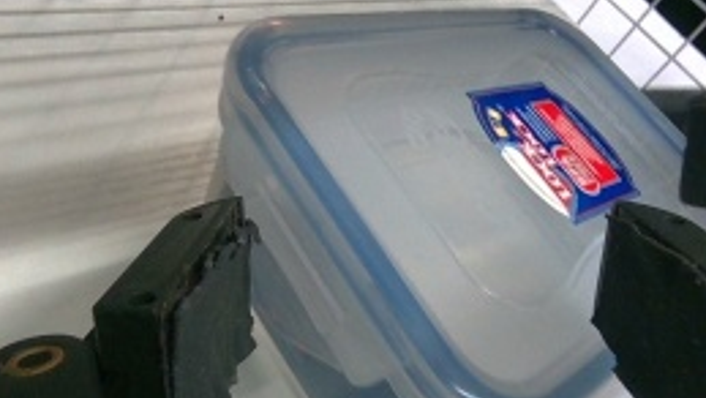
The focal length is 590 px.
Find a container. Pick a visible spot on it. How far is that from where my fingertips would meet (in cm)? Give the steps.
Where the fingertips would meet: pixel (421, 263), depth ≈ 11.4 cm
Container: pixel (440, 134), depth ≈ 12.1 cm
Forward = object depth - fingertip depth = 12.1 - 11.4 = 0.7 cm
Right of the fingertips ≈ 0.5 cm
Down from the fingertips ≈ -2.6 cm
Total distance = √(forward² + right² + down²) = √(0.7² + 0.5² + (-2.6)²) = 2.7 cm
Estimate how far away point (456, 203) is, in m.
0.111
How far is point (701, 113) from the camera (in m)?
0.135
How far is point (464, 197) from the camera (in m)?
0.112
